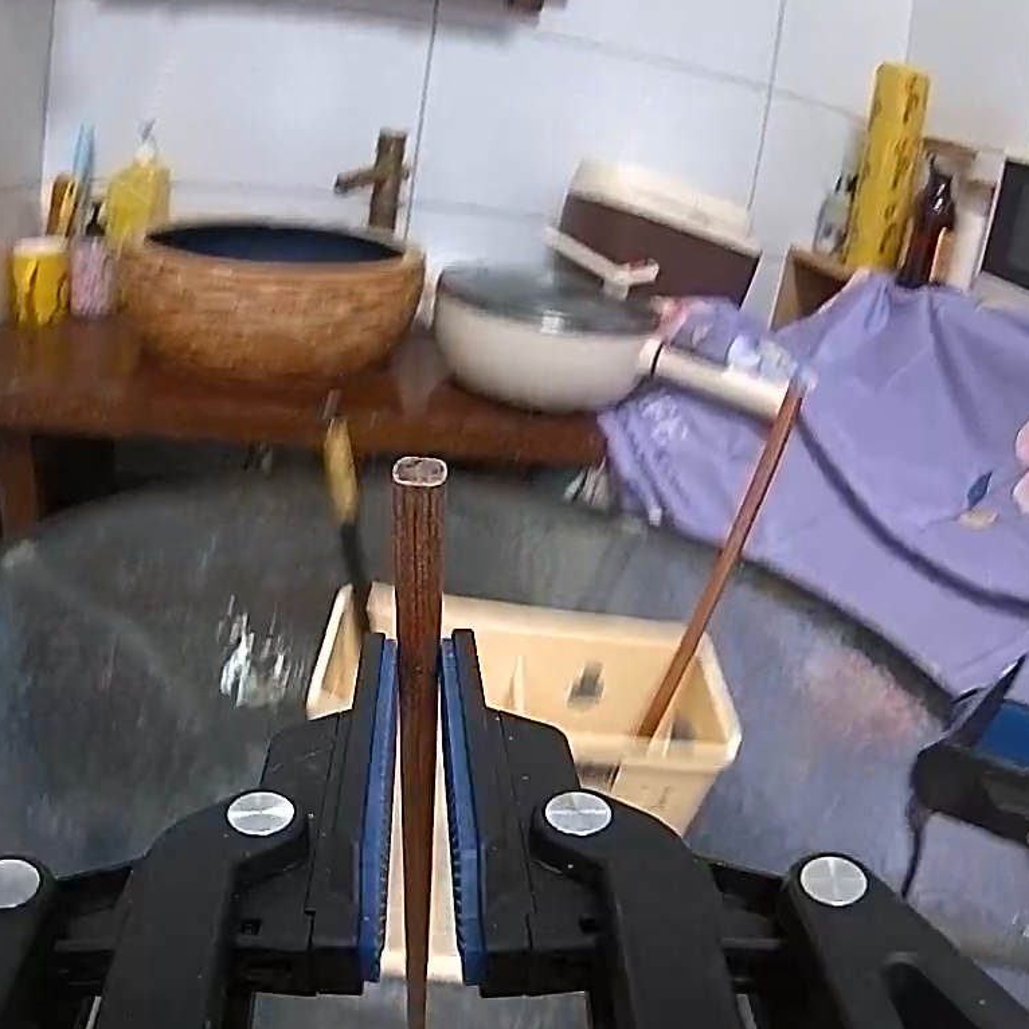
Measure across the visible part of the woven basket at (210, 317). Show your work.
Actual size ≈ 34.5 cm
Opposite edges: (122, 291), (410, 323)
Size in the image = √((410 - 122)² + (323 - 291)²) = 290 px
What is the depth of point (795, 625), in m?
0.601
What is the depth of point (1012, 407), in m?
0.823
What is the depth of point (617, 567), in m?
0.664
